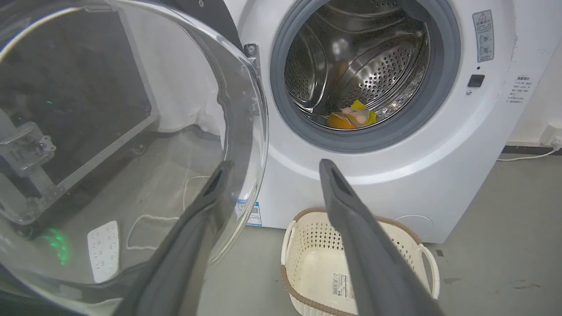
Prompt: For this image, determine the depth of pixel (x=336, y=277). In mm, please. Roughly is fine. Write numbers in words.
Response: five hundred fifty-four millimetres

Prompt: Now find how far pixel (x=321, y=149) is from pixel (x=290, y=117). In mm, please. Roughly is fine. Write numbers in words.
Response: one hundred seven millimetres

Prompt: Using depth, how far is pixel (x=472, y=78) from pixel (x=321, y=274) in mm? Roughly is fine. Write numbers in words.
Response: five hundred forty-four millimetres

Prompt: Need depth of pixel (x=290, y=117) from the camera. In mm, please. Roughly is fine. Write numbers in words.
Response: four hundred sixty-five millimetres

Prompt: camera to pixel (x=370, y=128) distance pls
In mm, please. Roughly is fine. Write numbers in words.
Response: five hundred seven millimetres

